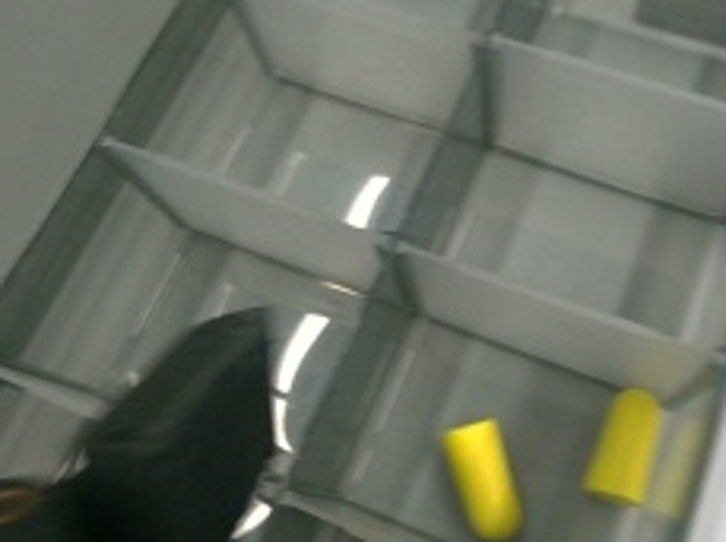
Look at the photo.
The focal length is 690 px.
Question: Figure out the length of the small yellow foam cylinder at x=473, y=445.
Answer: 2.5 centimeters.

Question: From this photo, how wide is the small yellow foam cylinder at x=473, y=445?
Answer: 1.1 centimeters.

